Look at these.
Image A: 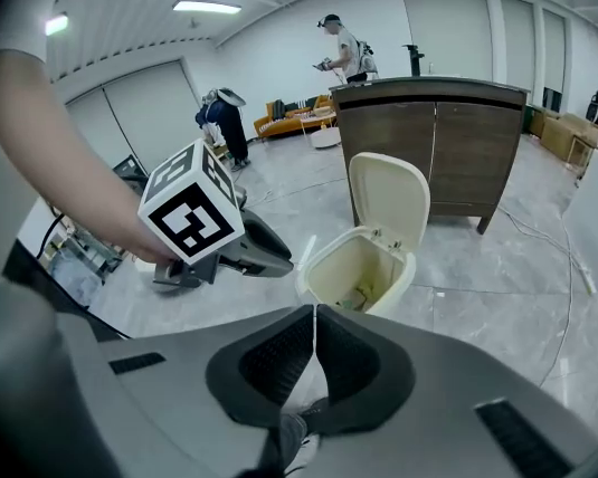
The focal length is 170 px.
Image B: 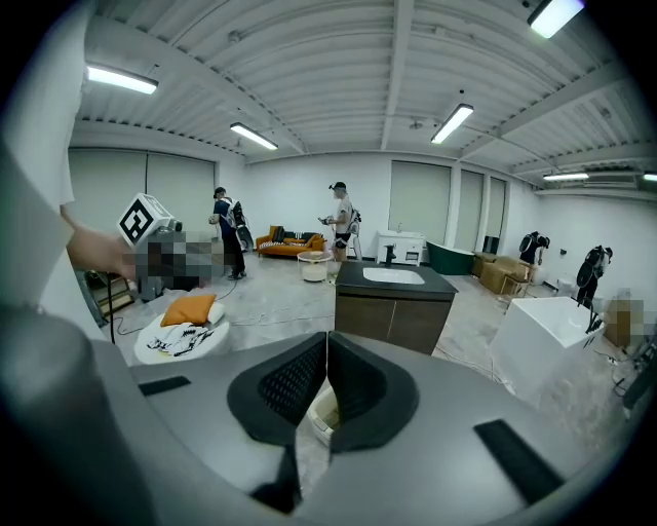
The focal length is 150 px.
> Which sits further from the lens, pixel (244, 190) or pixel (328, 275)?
pixel (244, 190)
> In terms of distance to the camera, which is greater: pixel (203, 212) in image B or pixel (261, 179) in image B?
pixel (261, 179) in image B
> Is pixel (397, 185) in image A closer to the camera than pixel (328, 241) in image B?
Yes
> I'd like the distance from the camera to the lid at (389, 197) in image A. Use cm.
31
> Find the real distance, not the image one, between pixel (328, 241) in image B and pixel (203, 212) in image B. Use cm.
329
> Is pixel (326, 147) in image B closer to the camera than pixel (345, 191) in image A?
No
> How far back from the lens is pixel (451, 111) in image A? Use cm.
35
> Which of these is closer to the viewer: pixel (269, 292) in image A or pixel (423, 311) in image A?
pixel (423, 311) in image A
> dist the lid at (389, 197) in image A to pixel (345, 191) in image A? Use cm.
102
